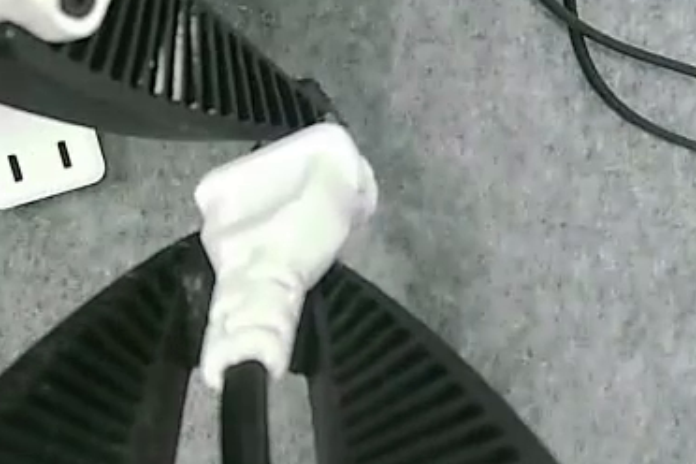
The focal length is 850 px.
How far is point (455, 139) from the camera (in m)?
0.276
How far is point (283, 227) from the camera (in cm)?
12.4
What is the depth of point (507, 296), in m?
0.284
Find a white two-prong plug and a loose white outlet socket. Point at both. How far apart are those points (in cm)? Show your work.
White two-prong plug: at (281, 210), depth ≈ 12.6 cm
Loose white outlet socket: at (30, 154), depth ≈ 21.8 cm
Offset across the image ≈ 6.5 cm
Depth offset = 21.8 - 12.6 = 9.2 cm
Straight-line distance = √(offset across the image² + depth offset²) = √(6.5² + 9.2²) = 11.3 cm
